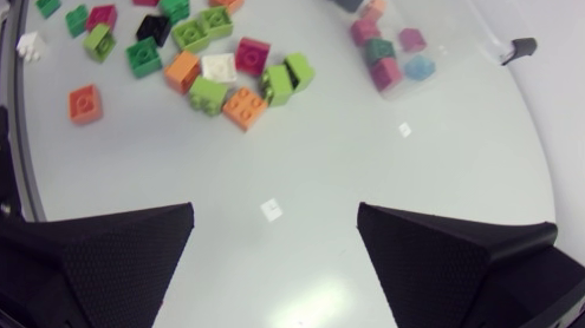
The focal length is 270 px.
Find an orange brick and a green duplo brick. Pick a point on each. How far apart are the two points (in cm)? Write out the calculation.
Orange brick: at (246, 105), depth: about 25.4 cm
Green duplo brick: at (143, 58), depth: about 24.1 cm
Offset across the image: about 11.9 cm
Depth offset = 25.4 - 24.1 = 1.3 cm
Straight-line distance = sqrt(offset across the image^2 + depth offset^2) = sqrt(11.9^2 + 1.3^2) = 12.0 cm
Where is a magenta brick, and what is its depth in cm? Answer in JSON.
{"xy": [364, 30], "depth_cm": 30.2}
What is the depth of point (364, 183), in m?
0.283
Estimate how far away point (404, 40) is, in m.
0.247
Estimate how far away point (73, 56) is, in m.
0.243
